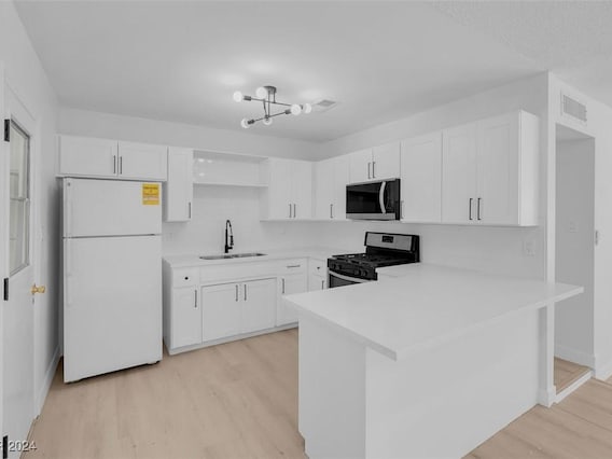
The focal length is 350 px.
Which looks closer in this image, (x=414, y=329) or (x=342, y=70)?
(x=414, y=329)

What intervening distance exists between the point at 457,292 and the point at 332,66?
1747mm

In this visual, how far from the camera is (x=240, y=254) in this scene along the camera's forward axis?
14.5ft

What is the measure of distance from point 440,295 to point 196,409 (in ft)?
6.13

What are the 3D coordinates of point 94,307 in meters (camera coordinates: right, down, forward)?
(-1.77, 0.65, 3.04)

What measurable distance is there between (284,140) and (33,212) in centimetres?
308

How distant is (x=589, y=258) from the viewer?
2.97 m

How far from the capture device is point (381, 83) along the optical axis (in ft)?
9.21

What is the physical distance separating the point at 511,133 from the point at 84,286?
3.49 metres

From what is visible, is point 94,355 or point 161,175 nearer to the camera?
point 94,355

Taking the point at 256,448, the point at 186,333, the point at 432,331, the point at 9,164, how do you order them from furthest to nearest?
the point at 186,333, the point at 256,448, the point at 9,164, the point at 432,331

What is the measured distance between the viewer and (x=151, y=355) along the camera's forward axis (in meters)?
3.29

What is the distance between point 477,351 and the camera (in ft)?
6.67

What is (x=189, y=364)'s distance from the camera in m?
3.35

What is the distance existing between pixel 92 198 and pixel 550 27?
11.2 feet

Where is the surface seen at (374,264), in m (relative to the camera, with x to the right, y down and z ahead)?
(0.64, 0.33, 3.28)

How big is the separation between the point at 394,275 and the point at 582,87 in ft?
6.88

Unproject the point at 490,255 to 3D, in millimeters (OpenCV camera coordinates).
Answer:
(1532, 218, 2871)

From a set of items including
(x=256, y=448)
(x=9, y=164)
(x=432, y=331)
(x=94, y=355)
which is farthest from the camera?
(x=94, y=355)

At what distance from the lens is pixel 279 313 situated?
4172 millimetres

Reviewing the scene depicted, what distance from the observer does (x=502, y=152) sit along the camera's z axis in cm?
245

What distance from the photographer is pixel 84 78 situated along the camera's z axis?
9.18 ft
